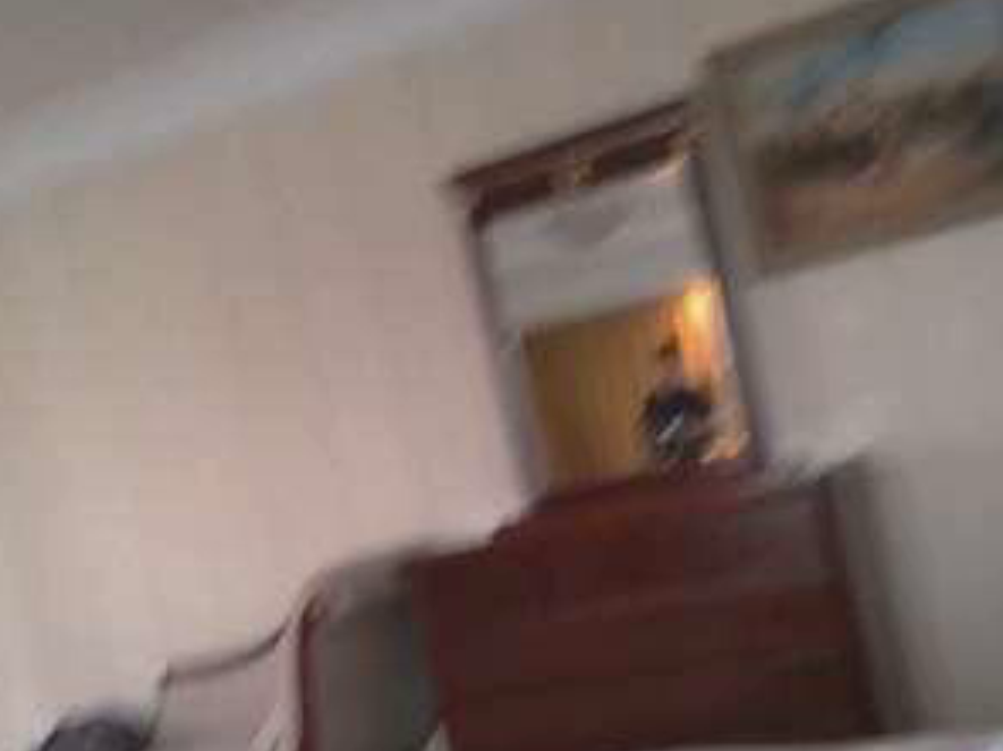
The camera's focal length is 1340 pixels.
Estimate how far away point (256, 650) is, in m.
4.178
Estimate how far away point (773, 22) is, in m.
3.320
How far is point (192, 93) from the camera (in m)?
3.982
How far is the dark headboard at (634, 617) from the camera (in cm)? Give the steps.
Physical size ≈ 108.5 cm
Edge pixels: (427, 634), (855, 601)
Apparent size = √((855 - 427)² + (634 - 601)²) = 429 px
Depth = focal length · physical size / apparent size = 1340 · 108.5 / 429 = 338.9 cm
